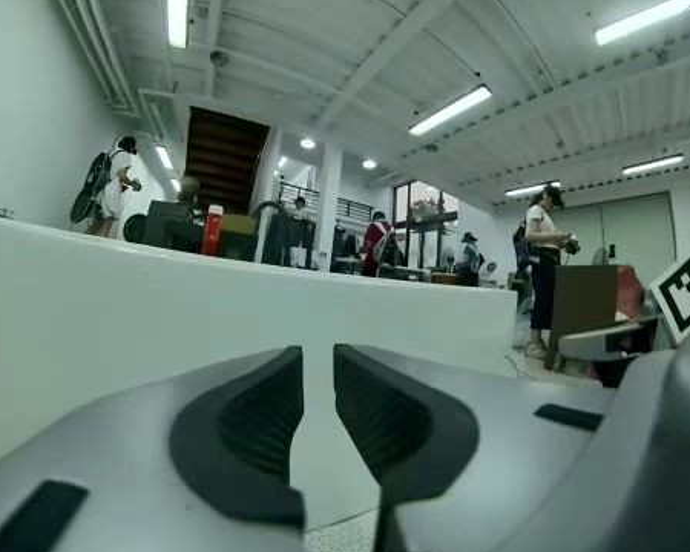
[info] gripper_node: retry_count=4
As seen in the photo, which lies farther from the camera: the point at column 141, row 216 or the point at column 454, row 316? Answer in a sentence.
That's the point at column 141, row 216.
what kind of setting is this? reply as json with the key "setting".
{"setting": "large white indoor room"}
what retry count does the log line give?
the log line gives a retry count of 4.
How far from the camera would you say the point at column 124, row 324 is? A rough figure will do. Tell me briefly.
Estimated at 22 centimeters.
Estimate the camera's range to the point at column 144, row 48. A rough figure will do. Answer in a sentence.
It's 125 centimeters away.
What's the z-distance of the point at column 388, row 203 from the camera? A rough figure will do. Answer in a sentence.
That's 539 centimeters.
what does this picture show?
a wide-angle view past two dark-tipped gripper fingers into a bright white room where several people are standing around.
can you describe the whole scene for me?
the gripper's grey fingers with black ridged tips fill the bottom of the view, in front of a plain white surface. beyond it is a large white room with long ceiling lights, a pillar and tall windows. several people are standing around, some wearing backpacks, and part of a black and white marker shows at the right edge.
